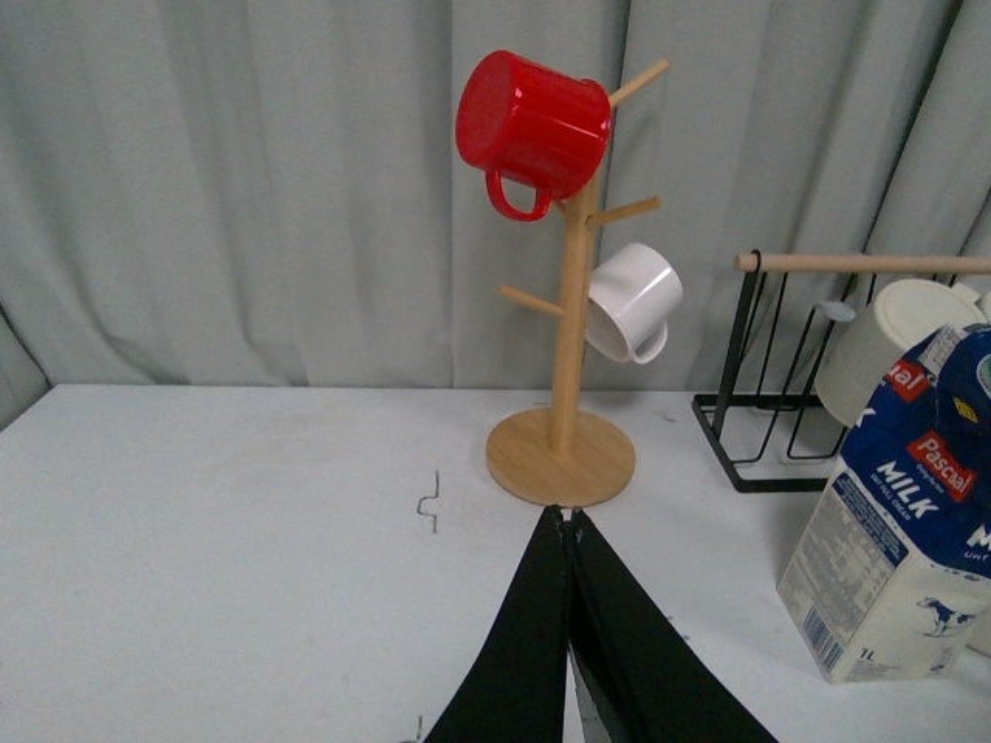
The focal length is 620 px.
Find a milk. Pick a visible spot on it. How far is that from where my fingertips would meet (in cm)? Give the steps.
Where the fingertips would meet: pixel (549, 511), depth: about 10.2 cm
Milk: pixel (906, 510), depth: about 31.3 cm
Ahead = object depth - fingertip depth = 31.3 - 10.2 = 21.1 cm
Right of the fingertips: about 20.1 cm
Down from the fingertips: about 4.5 cm
Straight-line distance = sqrt(ahead^2 + right^2 + down^2) = sqrt(21.1^2 + 20.1^2 + 4.5^2) = 29.5 cm
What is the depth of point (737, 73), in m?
0.438
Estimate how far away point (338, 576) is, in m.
0.417
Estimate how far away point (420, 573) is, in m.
0.421
